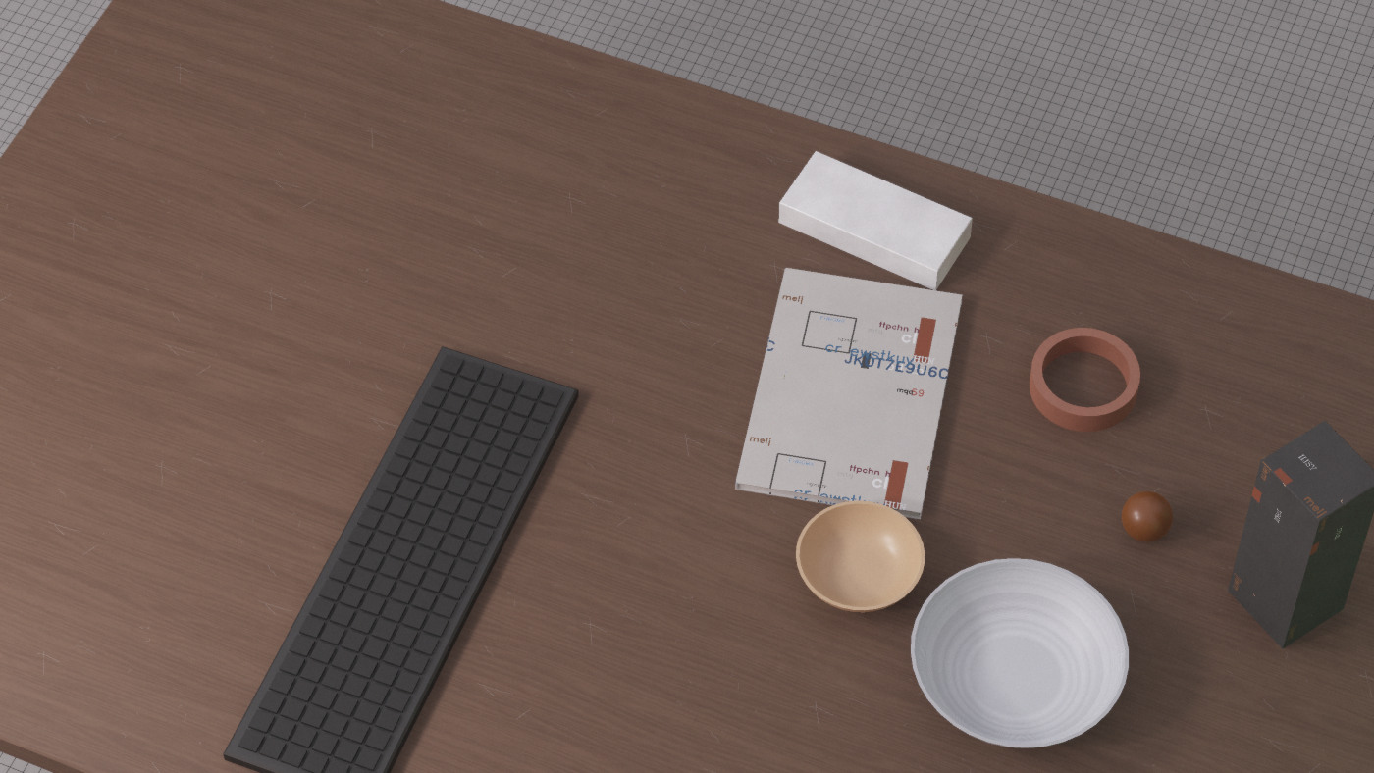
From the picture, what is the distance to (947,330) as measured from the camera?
2.756 metres

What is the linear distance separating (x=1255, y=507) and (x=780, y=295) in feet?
1.638

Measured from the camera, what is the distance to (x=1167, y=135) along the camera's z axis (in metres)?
3.858

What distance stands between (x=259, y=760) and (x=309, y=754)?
0.041m

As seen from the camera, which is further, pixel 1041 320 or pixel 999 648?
pixel 1041 320

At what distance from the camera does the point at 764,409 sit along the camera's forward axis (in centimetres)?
270.9

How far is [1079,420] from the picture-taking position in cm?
269.3

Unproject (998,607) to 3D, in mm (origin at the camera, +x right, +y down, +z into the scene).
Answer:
(258, 184, 2591)

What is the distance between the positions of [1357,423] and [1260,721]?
314mm

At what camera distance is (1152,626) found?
259.4cm

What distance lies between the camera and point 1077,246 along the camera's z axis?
2.821 metres

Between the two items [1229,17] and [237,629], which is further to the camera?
[1229,17]

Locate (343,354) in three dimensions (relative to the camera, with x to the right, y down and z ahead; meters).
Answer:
(-0.304, -0.028, 2.761)

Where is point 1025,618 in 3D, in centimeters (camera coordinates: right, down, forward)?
(28.0, 19.2, 259.0)

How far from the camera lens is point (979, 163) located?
3.836 meters

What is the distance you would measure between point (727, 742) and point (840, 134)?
64.6 centimetres

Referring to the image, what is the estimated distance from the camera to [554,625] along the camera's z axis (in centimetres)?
260.0

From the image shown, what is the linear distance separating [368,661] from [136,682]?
19.3 cm

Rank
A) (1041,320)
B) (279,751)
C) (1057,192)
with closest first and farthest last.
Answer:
(279,751)
(1041,320)
(1057,192)

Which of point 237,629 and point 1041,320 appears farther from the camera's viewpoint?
point 1041,320

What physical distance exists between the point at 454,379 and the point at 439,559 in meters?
0.187

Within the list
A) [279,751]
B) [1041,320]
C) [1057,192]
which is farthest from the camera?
[1057,192]

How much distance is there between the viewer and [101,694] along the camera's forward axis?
2.567m
